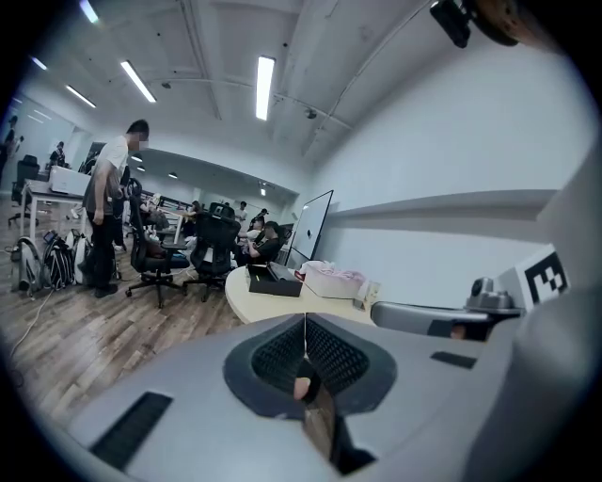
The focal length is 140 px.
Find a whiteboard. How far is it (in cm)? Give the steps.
Location: (314, 211)
Edge pixels: (301, 254), (318, 197)
Size in the image = sqrt((318 - 301)^2 + (254 - 197)^2) = 59 px
True size ≈ 87.8 cm
Distance = focal length * true size / size in the image = 140 * 87.8 / 59 = 208.3 cm
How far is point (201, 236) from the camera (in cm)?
141.4
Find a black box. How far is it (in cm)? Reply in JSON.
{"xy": [275, 283], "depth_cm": 62.0}
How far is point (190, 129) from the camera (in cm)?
257.1
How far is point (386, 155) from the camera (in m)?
1.03
